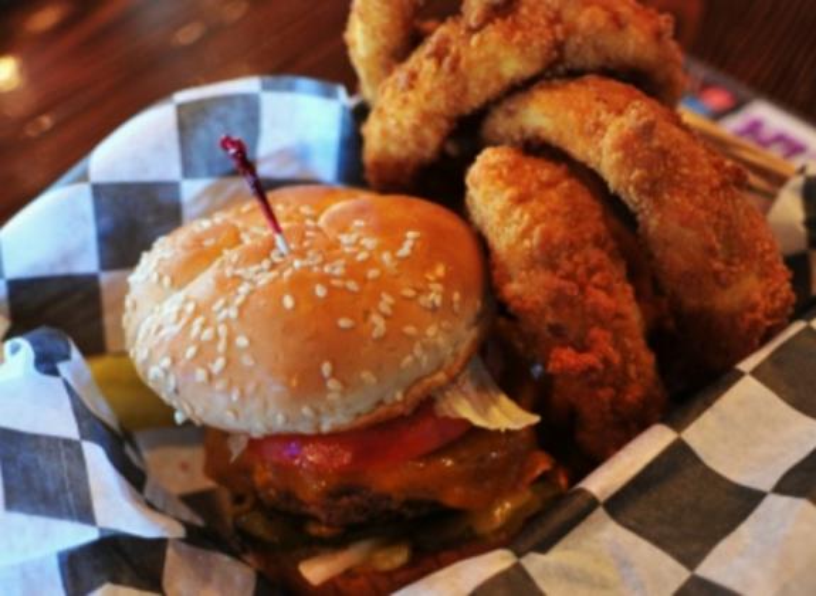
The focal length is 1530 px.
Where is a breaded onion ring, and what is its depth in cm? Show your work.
Pixel: (566, 295)
Edges: (501, 148), (629, 437)
Size in the image = √((629 − 501)² + (437 − 148)²) = 316 px
Actual size ≈ 9.1 cm
Distance = focal length × actual size ÷ size in the image = 1530 × 9.1 ÷ 316 = 44.1 cm
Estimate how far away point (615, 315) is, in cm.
43.7
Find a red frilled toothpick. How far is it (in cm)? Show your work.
Pixel: (254, 186)
Edges: (227, 135), (288, 253)
Size in the image = √((288 − 227)² + (253 − 135)²) = 133 px
Actual size ≈ 3.8 cm
Distance = focal length × actual size ÷ size in the image = 1530 × 3.8 ÷ 133 = 43.7 cm
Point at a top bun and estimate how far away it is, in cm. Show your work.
Pixel: (308, 311)
Edges: (127, 337), (484, 285)
Size in the image = √((484 − 127)² + (337 − 285)²) = 361 px
Actual size ≈ 10.5 cm
Distance = focal length × actual size ÷ size in the image = 1530 × 10.5 ÷ 361 = 44.5 cm
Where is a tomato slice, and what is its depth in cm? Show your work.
Pixel: (364, 444)
Edges: (253, 456), (469, 427)
Size in the image = √((469 − 253)² + (456 − 427)²) = 218 px
Actual size ≈ 6.4 cm
Distance = focal length × actual size ÷ size in the image = 1530 × 6.4 ÷ 218 = 44.9 cm
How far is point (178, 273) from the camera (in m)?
0.466
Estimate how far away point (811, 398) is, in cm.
42.5
